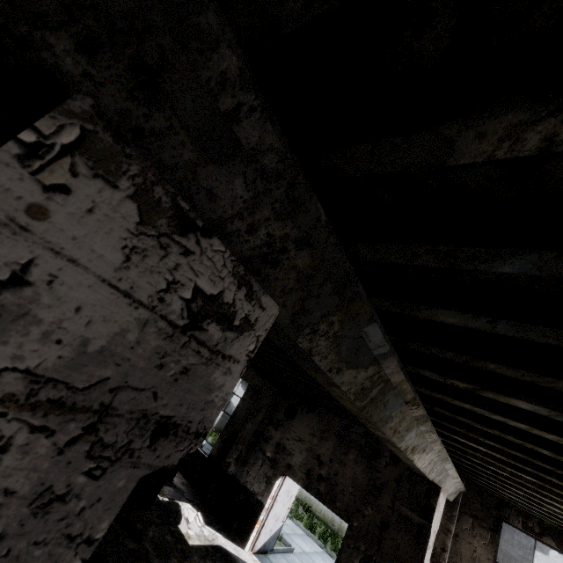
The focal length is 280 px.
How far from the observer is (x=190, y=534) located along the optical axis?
24.1ft

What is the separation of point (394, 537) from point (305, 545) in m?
9.78

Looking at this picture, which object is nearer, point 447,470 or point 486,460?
point 486,460

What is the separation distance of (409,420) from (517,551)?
1625 centimetres

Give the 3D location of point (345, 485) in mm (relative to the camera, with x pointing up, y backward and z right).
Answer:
(-5728, -7918, 1794)

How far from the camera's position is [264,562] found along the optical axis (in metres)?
8.39

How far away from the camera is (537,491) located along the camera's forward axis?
13.4 feet

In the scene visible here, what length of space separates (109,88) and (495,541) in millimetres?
9445

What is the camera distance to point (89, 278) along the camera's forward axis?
0.62m

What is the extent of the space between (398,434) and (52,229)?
316 cm

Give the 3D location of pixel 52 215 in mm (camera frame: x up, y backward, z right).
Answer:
(132, -559, -455)

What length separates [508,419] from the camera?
2.33m

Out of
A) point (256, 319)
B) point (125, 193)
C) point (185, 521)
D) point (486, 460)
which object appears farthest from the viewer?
point (185, 521)

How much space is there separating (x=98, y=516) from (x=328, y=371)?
1.23 m

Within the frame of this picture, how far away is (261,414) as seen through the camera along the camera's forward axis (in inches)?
404

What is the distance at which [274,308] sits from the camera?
1069 millimetres

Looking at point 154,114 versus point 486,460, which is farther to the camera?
point 486,460

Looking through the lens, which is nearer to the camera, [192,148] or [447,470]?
[192,148]

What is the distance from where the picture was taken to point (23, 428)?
569 millimetres

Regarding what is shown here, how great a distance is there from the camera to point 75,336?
2.01 feet

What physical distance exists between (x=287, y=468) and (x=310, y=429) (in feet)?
4.44

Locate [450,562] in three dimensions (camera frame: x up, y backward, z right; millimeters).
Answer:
(-6115, -6125, 3685)

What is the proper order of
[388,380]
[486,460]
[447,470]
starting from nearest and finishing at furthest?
[388,380]
[486,460]
[447,470]
